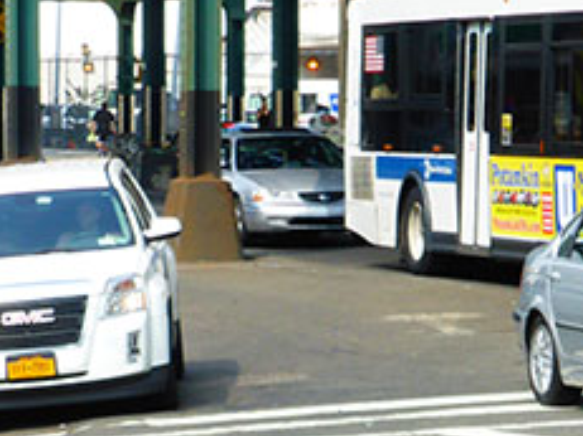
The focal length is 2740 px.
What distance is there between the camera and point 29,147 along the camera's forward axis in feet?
142

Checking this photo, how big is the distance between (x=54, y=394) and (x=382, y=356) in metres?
4.98

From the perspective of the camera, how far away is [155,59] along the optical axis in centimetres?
6286

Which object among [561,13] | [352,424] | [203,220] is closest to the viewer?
[352,424]

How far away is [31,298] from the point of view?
18429mm

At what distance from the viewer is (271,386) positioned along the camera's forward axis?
21.0 meters

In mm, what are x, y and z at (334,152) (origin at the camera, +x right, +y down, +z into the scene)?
(613, -938, 39183)

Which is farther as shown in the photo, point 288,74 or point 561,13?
point 288,74

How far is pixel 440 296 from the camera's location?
2816cm

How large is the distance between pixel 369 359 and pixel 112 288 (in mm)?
4667

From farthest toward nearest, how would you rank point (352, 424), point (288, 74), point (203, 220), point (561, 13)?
point (288, 74) > point (203, 220) > point (561, 13) > point (352, 424)

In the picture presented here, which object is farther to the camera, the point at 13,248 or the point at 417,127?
the point at 417,127

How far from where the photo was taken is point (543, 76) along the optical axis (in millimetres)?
27948

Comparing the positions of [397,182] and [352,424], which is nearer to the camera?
[352,424]

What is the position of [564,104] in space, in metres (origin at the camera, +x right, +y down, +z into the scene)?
(2.75, -1.14, 27.63)

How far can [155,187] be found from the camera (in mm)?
51813

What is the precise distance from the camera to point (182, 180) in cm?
3428

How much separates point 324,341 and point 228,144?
15514mm

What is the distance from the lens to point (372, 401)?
776 inches

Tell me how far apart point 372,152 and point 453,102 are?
2777mm

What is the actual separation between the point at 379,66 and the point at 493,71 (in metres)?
3.30

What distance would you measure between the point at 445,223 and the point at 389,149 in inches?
77.0

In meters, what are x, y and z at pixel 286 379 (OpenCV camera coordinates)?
(-0.04, 1.26, 21.53)
